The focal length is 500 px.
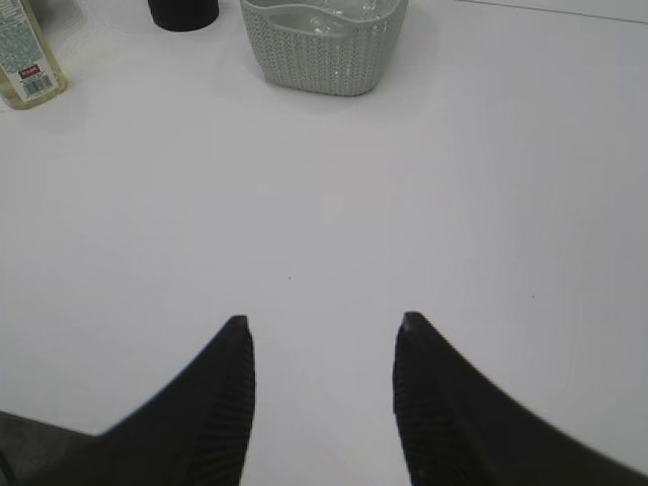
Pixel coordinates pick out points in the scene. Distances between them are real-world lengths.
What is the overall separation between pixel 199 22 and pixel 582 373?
52.1 centimetres

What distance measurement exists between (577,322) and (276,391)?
21.9cm

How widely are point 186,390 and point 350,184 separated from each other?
0.364 metres

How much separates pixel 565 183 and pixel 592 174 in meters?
0.029

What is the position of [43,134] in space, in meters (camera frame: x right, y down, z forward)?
(-0.270, -0.086, 0.478)

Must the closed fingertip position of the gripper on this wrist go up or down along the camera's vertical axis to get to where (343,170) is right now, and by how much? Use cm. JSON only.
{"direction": "up", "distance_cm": 7.4}

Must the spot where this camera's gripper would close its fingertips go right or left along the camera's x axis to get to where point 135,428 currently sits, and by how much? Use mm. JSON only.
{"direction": "left", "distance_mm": 27}

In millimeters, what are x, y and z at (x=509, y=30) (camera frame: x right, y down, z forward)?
(211, -223, 576)

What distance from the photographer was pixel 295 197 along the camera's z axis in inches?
16.96

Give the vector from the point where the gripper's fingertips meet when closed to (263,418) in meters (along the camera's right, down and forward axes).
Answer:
(-0.039, 0.100, 0.200)

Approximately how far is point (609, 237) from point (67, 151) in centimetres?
47.8

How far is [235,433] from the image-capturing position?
0.097m

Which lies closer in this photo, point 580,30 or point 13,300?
point 13,300

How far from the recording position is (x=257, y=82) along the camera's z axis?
1.721 ft

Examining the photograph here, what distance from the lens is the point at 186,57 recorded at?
1.810 ft

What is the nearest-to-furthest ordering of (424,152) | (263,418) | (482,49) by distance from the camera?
(263,418)
(424,152)
(482,49)

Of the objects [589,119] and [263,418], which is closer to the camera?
[263,418]

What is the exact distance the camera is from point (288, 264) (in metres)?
0.390

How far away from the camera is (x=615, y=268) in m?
0.387

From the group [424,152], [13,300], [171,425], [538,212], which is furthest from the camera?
[424,152]

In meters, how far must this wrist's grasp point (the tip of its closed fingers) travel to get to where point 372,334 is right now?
0.243

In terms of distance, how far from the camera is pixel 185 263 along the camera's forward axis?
39.0 cm

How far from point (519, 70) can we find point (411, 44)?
121mm

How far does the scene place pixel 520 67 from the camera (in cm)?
53.7

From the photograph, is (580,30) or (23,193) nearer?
(23,193)

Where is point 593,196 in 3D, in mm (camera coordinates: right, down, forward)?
(229, -24, 430)

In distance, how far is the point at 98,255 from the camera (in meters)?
0.396
